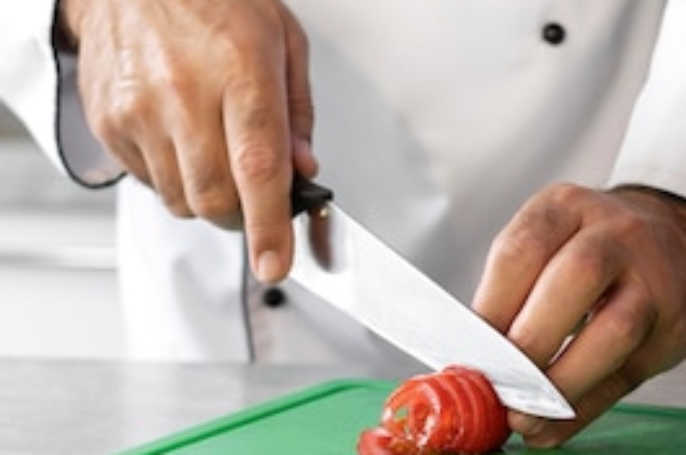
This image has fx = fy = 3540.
So how far away from us is the knife at column 407, row 303 in this picture? Reply in plain English.
=> About 1.45 m.
